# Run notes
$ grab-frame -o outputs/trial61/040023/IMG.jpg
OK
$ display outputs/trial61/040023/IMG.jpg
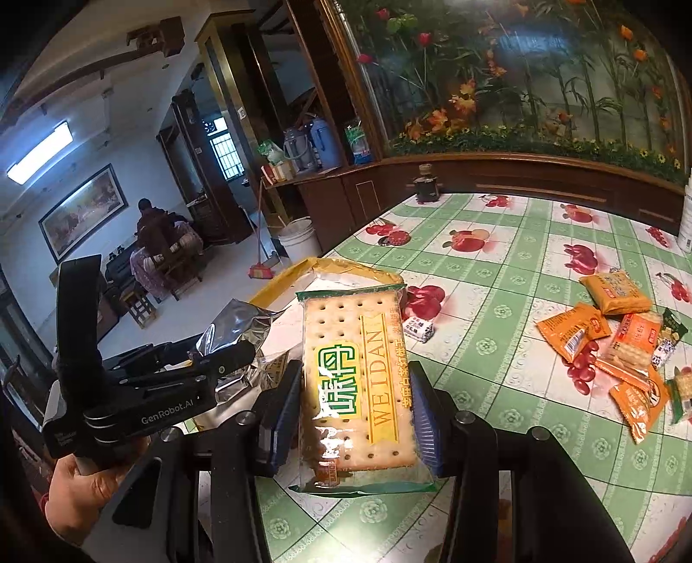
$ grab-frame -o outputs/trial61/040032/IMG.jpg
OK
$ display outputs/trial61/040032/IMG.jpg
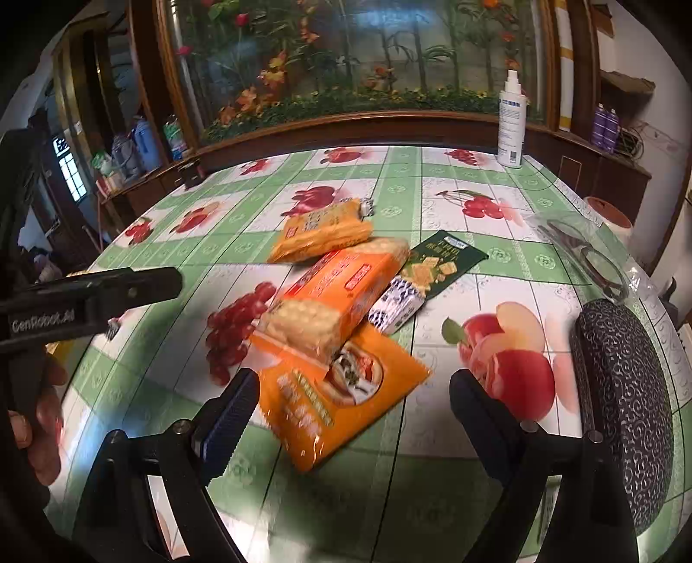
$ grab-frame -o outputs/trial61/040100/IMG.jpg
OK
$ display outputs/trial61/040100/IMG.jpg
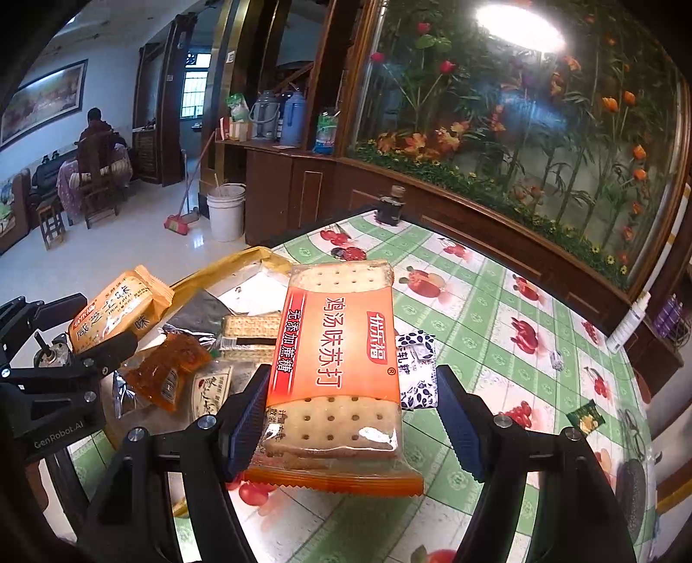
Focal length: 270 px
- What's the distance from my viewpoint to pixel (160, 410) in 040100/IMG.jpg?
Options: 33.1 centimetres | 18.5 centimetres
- 18.5 centimetres
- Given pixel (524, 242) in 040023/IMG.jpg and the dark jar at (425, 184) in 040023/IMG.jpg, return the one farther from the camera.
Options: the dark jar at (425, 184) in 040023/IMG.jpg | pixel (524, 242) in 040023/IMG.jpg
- the dark jar at (425, 184) in 040023/IMG.jpg
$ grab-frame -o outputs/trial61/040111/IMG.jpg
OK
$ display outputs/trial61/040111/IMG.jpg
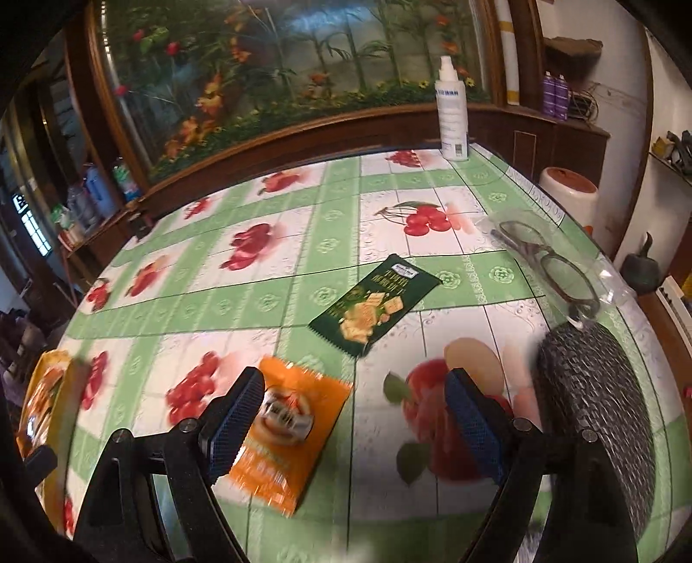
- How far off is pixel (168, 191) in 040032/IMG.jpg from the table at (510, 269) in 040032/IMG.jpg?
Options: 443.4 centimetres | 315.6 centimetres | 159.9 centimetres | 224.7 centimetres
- 159.9 centimetres
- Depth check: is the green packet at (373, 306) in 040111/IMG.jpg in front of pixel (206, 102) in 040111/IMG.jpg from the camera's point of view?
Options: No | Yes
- Yes
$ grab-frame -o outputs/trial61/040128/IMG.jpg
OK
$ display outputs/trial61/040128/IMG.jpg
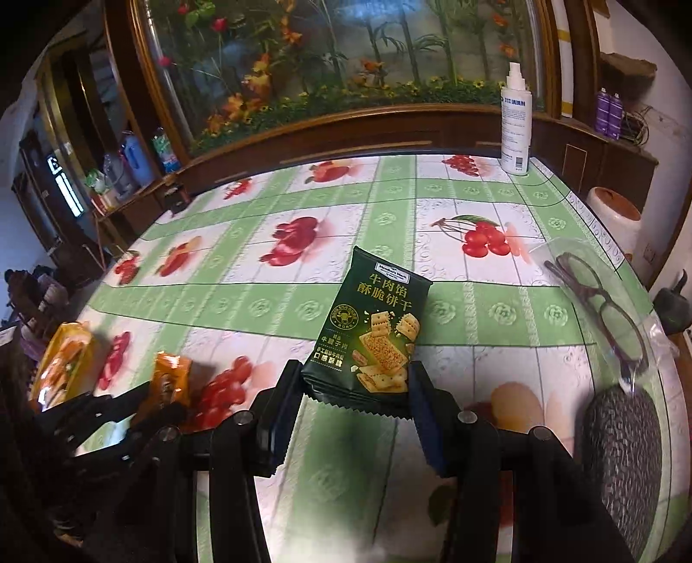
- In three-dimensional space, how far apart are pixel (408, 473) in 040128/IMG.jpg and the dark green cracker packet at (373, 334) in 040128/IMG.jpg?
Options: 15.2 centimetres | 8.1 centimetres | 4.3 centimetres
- 8.1 centimetres
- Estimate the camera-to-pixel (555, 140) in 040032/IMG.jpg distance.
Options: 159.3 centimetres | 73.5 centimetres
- 73.5 centimetres
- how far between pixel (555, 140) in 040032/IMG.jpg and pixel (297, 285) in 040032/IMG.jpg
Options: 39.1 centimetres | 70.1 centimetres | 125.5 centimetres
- 125.5 centimetres
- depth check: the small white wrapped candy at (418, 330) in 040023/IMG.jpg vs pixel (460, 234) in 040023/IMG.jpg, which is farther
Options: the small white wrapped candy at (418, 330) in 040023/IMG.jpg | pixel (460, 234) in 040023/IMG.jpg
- pixel (460, 234) in 040023/IMG.jpg
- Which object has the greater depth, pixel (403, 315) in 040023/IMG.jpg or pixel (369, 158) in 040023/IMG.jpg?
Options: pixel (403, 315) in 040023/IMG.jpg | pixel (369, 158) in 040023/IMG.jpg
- pixel (369, 158) in 040023/IMG.jpg
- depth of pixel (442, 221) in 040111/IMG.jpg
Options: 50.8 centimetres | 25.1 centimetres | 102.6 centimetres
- 25.1 centimetres
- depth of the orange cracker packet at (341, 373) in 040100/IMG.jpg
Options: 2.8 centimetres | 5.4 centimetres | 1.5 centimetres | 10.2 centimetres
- 10.2 centimetres
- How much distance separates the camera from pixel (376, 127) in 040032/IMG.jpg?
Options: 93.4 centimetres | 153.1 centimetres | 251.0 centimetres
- 93.4 centimetres
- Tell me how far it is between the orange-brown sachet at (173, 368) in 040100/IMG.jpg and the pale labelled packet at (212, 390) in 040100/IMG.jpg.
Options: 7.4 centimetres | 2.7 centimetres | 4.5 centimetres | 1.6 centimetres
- 4.5 centimetres
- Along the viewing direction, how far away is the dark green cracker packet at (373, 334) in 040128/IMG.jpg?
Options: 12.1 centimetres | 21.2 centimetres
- 12.1 centimetres
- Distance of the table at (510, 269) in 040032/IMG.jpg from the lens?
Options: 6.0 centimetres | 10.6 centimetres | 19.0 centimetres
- 19.0 centimetres
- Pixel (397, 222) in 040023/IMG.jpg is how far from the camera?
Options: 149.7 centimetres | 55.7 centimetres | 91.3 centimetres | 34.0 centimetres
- 55.7 centimetres
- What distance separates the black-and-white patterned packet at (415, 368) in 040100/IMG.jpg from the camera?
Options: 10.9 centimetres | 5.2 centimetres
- 10.9 centimetres
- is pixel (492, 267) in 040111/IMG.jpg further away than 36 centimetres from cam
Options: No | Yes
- No
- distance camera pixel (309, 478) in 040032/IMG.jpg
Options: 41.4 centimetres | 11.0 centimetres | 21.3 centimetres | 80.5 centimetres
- 11.0 centimetres
